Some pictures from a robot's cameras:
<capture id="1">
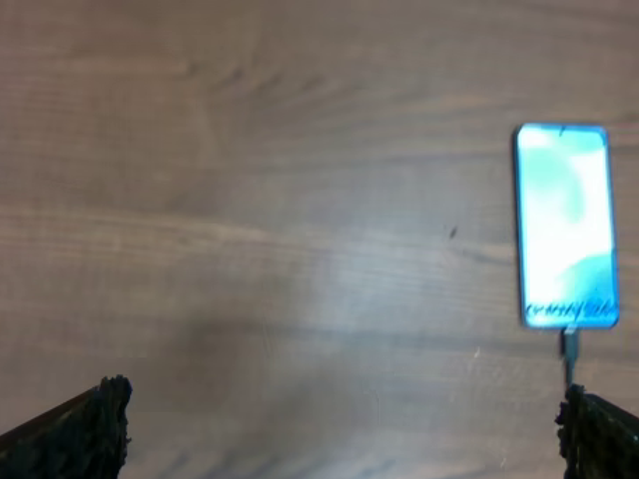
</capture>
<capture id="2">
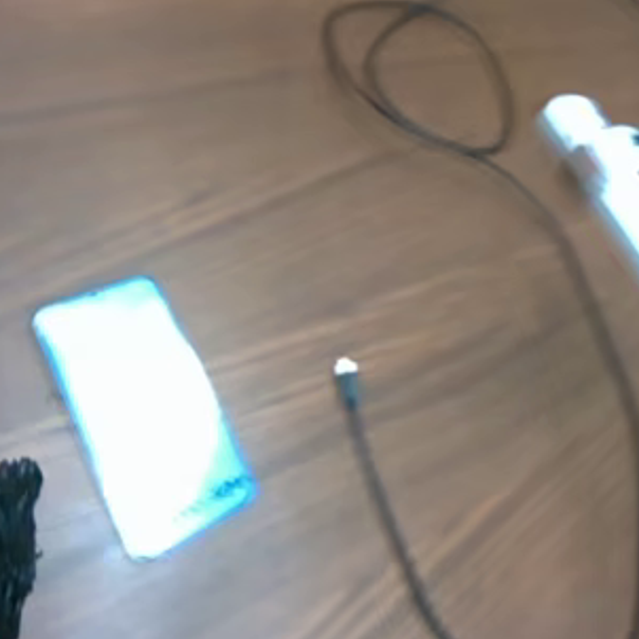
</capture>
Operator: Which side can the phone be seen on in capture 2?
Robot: Left
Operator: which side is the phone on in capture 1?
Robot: Right
